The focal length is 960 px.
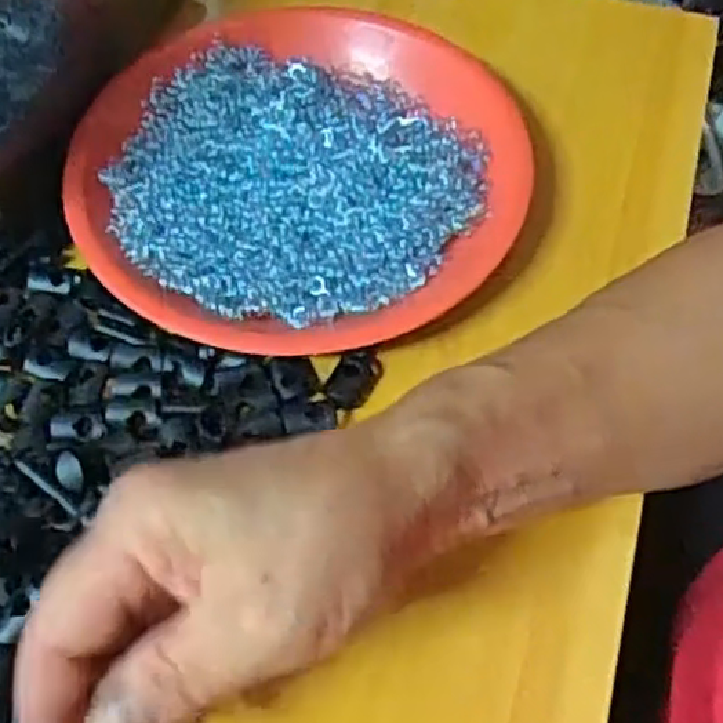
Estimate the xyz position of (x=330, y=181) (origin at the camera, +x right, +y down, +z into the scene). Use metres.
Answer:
(-0.013, -0.074, 0.389)

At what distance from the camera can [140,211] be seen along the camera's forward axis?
391mm

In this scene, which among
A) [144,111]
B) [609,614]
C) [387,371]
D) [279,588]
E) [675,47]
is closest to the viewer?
[279,588]

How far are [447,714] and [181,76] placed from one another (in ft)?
0.941

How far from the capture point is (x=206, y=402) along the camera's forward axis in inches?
14.41

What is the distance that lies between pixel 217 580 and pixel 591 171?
0.953ft

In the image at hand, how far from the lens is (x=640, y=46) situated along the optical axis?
491 millimetres

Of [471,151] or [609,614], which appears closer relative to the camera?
[609,614]

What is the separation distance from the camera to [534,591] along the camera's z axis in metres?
0.331

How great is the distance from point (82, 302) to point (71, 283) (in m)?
0.013

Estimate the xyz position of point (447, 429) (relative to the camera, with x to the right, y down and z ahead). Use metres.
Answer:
(0.024, 0.018, 0.272)

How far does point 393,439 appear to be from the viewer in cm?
26.7

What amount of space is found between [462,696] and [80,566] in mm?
137

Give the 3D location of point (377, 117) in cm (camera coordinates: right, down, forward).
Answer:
(0.7, -11.2, 43.1)

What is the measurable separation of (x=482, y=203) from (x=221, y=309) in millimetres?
117

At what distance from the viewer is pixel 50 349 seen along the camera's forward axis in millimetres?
375

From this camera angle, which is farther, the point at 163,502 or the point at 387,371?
the point at 387,371

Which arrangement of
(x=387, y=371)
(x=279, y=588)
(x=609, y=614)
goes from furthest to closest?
(x=387, y=371) → (x=609, y=614) → (x=279, y=588)

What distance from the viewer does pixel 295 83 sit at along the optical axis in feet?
1.382

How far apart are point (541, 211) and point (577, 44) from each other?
0.391ft

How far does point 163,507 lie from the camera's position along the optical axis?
0.246 metres

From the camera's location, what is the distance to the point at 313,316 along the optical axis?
37.3 centimetres
